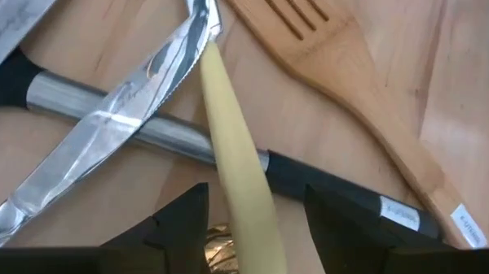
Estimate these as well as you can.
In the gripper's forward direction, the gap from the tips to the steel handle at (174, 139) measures 0.015 metres.
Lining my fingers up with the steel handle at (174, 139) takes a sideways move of 0.038 metres to the left.
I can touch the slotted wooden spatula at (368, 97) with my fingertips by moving 0.068 metres to the right, 0.029 metres up and 0.060 metres forward.
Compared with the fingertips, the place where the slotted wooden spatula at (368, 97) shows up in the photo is higher.
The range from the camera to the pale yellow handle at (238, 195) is 0.105 metres.
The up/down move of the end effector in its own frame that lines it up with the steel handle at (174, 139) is 0.018 metres up.
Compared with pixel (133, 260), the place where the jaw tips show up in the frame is higher.
